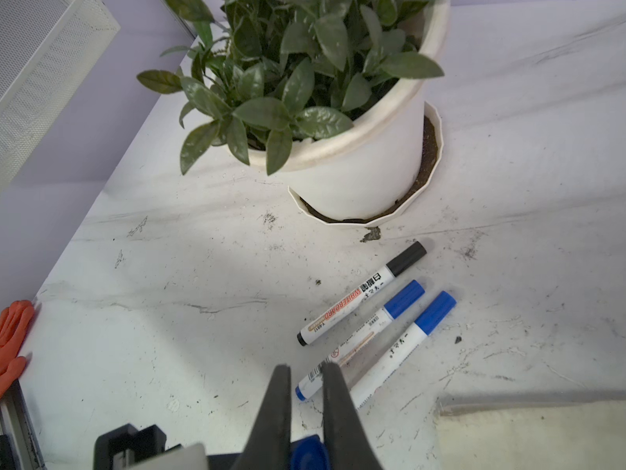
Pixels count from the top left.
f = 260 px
From the lens, the point at (559,310) is about 19.4cm away.
From the camera's viewpoint, the farther of the point at (457,312) and the point at (332,62) is the point at (457,312).
The point at (502,67) has a depth from the camera of 26.4cm.
The point at (332,62) and the point at (27,291) are 70.3cm apart.
Taking depth into account, the point at (457,312) and the point at (502,67) are 23.1cm apart.
The point at (27,291) lies at roughly 49.5cm from the camera.
